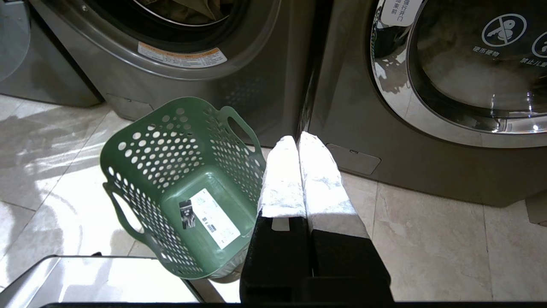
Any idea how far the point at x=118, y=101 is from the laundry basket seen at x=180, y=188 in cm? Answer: The straight-line distance between the point at x=118, y=101 and the laundry basket seen at x=180, y=188 is 36.6 cm.
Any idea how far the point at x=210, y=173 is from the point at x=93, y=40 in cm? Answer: The straight-line distance between the point at x=210, y=173 and the point at x=93, y=40 is 48.9 cm.
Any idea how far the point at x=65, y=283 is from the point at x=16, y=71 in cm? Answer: The straight-line distance between the point at x=65, y=283 and the point at x=16, y=71 is 79.9 cm.
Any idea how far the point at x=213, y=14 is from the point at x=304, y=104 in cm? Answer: The straight-line distance between the point at x=213, y=14 and the point at x=304, y=104 is 35.3 cm.
